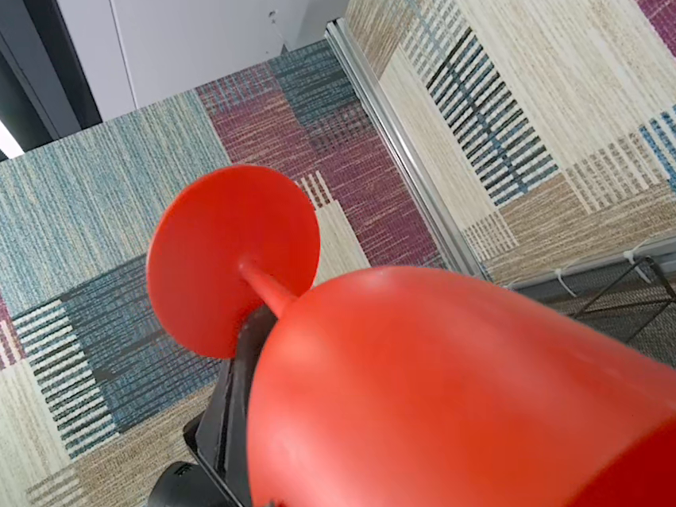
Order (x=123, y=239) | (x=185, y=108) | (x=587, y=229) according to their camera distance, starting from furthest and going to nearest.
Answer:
(x=185, y=108) > (x=123, y=239) > (x=587, y=229)

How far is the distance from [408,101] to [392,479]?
2.964ft

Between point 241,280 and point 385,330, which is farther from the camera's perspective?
point 241,280

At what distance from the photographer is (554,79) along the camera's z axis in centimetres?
63.4

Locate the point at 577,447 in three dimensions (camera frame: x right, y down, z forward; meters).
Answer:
(0.030, 0.022, 0.068)

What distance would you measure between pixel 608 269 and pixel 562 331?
606mm

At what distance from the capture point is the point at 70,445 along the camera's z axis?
2.541 feet

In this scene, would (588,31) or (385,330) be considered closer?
(385,330)

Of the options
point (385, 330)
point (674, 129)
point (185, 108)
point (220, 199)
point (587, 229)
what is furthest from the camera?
point (185, 108)

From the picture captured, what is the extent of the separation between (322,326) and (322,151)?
0.881 m

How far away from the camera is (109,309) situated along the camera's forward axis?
821mm

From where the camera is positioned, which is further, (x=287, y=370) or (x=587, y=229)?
(x=587, y=229)

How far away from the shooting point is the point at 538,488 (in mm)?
65

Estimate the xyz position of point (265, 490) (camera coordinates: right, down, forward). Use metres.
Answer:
(-0.013, 0.040, 0.100)

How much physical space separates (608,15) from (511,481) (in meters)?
0.591

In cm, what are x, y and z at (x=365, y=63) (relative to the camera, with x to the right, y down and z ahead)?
(5.0, -33.5, 99.0)

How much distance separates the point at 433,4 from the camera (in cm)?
74.8

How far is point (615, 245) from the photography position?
0.679 m

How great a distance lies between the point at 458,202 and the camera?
0.931 metres

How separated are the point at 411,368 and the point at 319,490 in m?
0.023

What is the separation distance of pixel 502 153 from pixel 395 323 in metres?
0.730

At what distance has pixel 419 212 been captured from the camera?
0.992 meters

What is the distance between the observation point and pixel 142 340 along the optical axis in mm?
826
